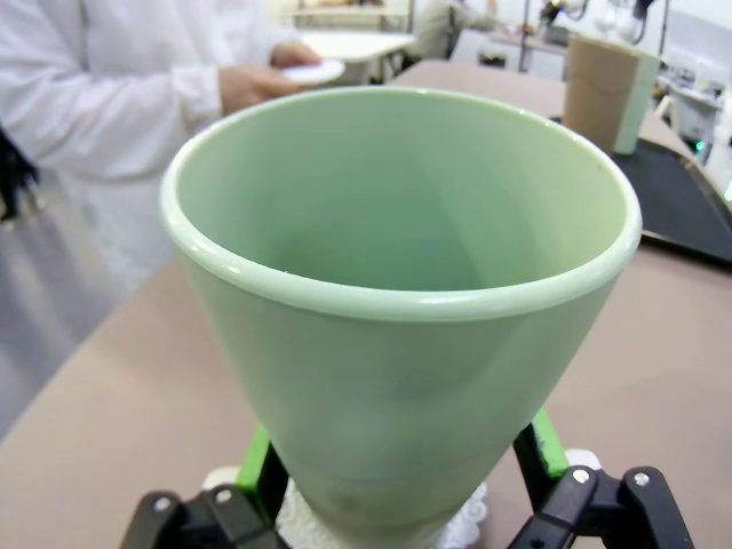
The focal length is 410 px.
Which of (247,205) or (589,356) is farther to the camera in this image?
(589,356)

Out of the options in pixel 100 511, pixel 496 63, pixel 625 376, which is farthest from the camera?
pixel 496 63

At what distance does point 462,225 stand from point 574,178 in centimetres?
3.8

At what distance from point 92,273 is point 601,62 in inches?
78.06

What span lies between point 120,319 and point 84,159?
28.4 cm

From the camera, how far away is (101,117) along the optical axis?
1.241 feet

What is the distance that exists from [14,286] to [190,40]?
1890 millimetres

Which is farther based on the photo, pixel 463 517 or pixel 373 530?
pixel 463 517

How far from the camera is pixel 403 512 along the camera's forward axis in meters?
0.093

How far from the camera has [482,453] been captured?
77 millimetres

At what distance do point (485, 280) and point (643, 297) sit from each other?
249 millimetres

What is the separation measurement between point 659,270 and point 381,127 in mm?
334

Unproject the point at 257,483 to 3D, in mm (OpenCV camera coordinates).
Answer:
(-25, 50, 94)

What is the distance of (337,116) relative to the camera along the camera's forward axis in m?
0.102

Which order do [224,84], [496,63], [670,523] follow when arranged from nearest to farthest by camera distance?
[670,523]
[224,84]
[496,63]

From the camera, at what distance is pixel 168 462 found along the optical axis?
0.560 ft

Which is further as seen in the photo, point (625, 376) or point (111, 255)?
point (111, 255)

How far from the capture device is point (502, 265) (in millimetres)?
112

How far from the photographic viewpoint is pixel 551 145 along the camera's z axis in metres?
0.087

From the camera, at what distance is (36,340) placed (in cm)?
131.5

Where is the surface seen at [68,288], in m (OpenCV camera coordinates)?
(-1.306, 0.022, 1.560)

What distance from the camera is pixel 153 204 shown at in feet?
1.570

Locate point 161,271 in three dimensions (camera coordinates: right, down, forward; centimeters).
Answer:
(-14.2, -0.9, 27.9)
